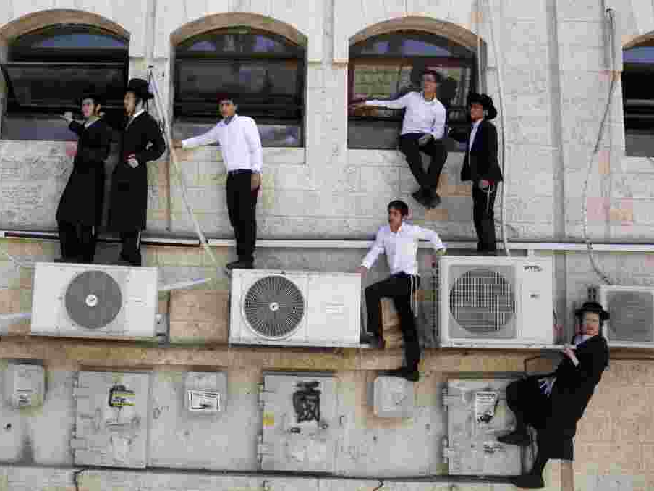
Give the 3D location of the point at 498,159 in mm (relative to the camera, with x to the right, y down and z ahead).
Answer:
(1770, -883, 8179)

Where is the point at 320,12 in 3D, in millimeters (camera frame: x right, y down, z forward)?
(-65, -2460, 8383)

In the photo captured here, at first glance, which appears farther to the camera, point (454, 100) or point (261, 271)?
point (454, 100)

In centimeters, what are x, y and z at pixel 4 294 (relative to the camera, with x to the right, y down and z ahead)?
(-323, 49, 790)

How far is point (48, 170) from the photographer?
8.13 metres

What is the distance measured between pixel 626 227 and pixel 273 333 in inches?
151

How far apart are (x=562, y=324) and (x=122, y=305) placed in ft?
14.1

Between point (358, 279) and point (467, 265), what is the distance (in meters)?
1.05

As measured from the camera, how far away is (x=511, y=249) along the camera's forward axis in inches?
318

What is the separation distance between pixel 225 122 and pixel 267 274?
172 centimetres

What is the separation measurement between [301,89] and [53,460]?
15.0 ft

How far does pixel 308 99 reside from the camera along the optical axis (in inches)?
325

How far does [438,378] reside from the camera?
7857 mm

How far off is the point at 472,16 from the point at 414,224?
2.32 m

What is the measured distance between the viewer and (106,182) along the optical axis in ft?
26.7

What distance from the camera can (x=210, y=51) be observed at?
8638 mm

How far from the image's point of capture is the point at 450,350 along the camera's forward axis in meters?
7.76

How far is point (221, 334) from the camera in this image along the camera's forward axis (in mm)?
7679

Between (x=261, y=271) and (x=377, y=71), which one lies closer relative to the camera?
(x=261, y=271)

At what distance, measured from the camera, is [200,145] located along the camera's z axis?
26.7 ft
